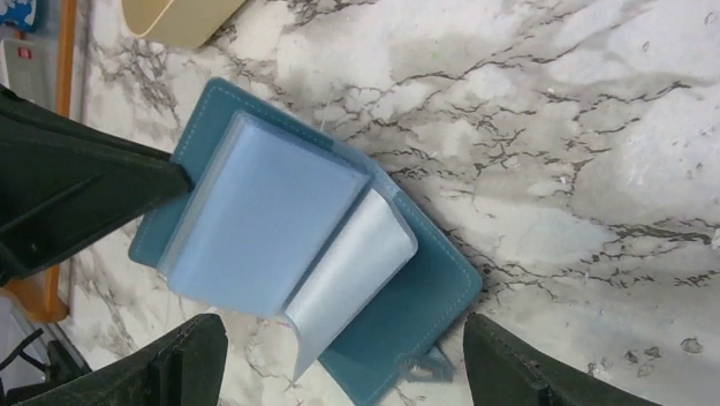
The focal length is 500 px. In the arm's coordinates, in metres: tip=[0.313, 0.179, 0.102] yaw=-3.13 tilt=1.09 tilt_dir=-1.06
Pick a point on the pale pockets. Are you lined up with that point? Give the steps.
Pale pockets: pixel (259, 223)
Going straight down, the gripper lands at: (489, 305)
Gap right in the image: about -0.081 m
Gap up in the image: about 0.037 m
Image right, in the arm's axes = (cos(yaw), sin(yaw)) = (cos(-3.13), sin(-3.13)) = (-1.000, -0.012)
Image up, in the arm's axes = (-sin(yaw), cos(yaw)) = (0.012, -1.000)
Move = gap right * image right + gap up * image up = -0.081 * (-1.000, -0.012) + 0.037 * (0.012, -1.000) = (0.081, -0.036) m
New position = tip + move = (0.313, 0.179) + (0.081, -0.036) = (0.394, 0.143) m
Distance to move = sqrt(0.081^2 + (-0.036)^2) = 0.089 m
Lined up (within 0.02 m)? 0.089 >= 0.02, so no
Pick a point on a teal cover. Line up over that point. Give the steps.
Teal cover: pixel (426, 292)
Going straight down, the gripper lands at: (489, 305)
Gap right in the image: about -0.028 m
Gap up in the image: about 0.005 m
Image right, in the arm's axes = (cos(yaw), sin(yaw)) = (cos(-3.13), sin(-3.13)) = (-1.000, -0.012)
Image up, in the arm's axes = (-sin(yaw), cos(yaw)) = (0.012, -1.000)
Move = gap right * image right + gap up * image up = -0.028 * (-1.000, -0.012) + 0.005 * (0.012, -1.000) = (0.028, -0.005) m
New position = tip + move = (0.313, 0.179) + (0.028, -0.005) = (0.341, 0.174) m
Distance to move = sqrt(0.028^2 + (-0.005)^2) = 0.028 m
Lined up already (within 0.02 m)? 0.028 >= 0.02, so no
